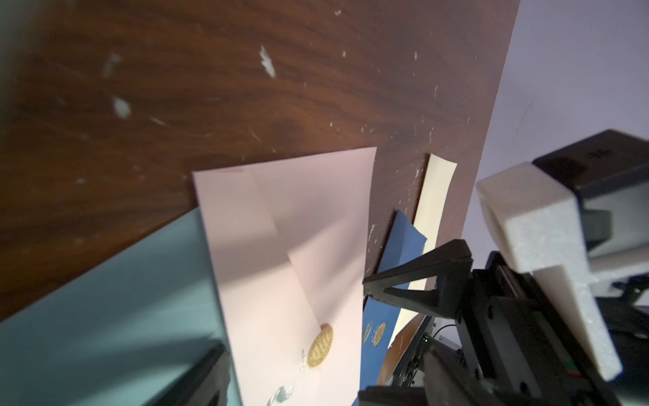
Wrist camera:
- depth reading for the spot at pixel (543, 170) (cm): 8.7
- sensor-to-spot at pixel (224, 137) distance (cm): 7.5
- distance from camera to the spot at pixel (456, 253) (cm): 15.2
- the spot at pixel (248, 53) distance from lens (cm): 7.4
- more distant of the spot at pixel (460, 284) / the spot at pixel (280, 19): spot at pixel (460, 284)
